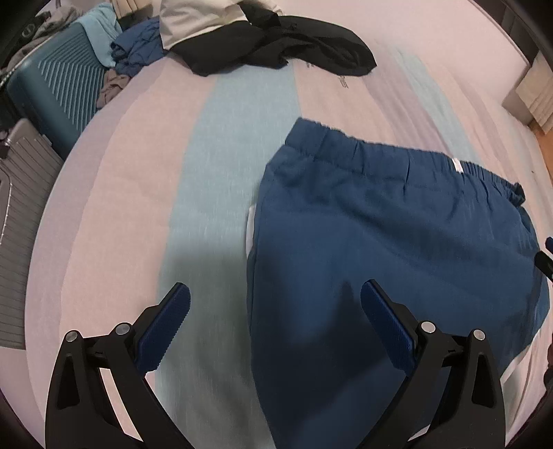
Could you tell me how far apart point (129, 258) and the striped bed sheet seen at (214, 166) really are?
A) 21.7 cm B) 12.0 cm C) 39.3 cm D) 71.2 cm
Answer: B)
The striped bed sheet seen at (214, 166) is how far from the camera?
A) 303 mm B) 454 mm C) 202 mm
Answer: C)
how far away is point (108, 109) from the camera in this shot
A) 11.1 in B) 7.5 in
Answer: A)
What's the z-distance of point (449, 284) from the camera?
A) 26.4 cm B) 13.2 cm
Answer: B)
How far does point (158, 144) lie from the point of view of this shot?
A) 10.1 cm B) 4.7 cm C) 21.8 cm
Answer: C)
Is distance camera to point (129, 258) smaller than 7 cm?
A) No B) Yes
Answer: A)
